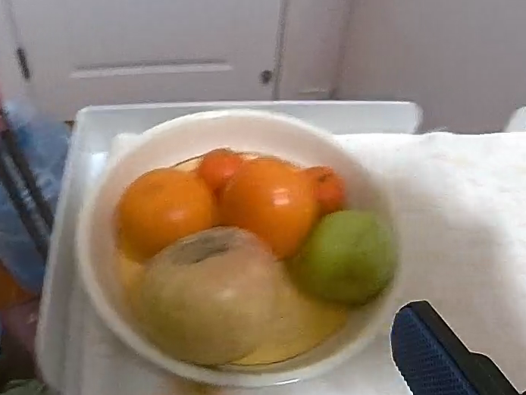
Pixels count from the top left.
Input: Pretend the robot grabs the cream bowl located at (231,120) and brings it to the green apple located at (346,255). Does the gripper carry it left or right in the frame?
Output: right
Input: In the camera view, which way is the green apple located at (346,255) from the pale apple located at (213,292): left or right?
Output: right
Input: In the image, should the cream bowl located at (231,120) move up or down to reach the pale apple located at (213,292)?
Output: down
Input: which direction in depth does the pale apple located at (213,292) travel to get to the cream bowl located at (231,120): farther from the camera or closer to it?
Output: farther
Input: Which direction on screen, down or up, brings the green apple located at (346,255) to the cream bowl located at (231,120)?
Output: up
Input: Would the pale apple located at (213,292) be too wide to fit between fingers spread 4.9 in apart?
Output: no
